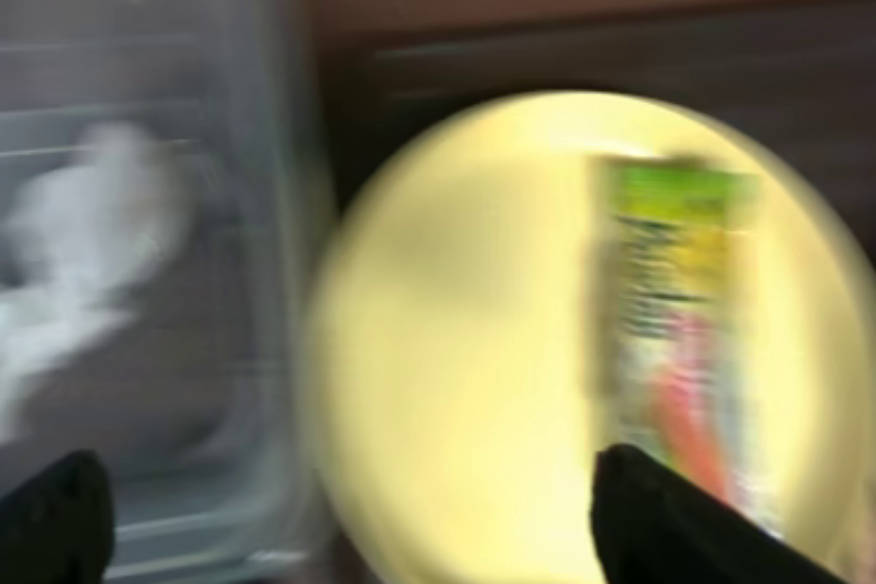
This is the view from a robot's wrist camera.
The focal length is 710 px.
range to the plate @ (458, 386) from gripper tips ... 0.15 m.
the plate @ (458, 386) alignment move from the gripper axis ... 0.04 m to the right; 0.08 m down.
